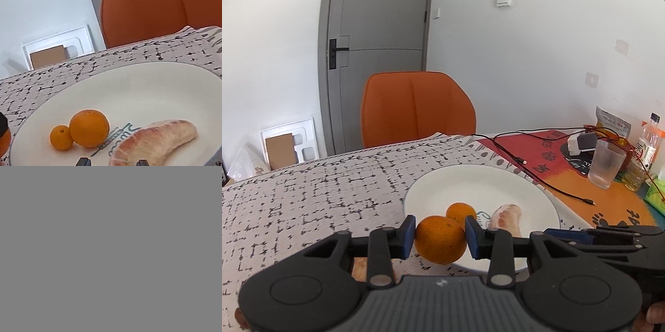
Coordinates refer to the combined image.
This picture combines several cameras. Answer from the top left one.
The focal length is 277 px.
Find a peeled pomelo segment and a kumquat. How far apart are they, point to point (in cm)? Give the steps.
Peeled pomelo segment: pixel (151, 151), depth ≈ 21.5 cm
Kumquat: pixel (61, 137), depth ≈ 25.9 cm
Gap across the image ≈ 7.9 cm
Depth gap = 25.9 − 21.5 = 4.4 cm
Straight-line distance = √(gap across the image² + depth gap²) = √(7.9² + 4.4²) = 9.0 cm
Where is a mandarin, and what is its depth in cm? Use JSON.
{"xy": [88, 127], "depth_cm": 25.0}
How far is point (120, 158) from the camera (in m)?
0.212
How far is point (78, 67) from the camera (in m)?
0.480
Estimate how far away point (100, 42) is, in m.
1.749
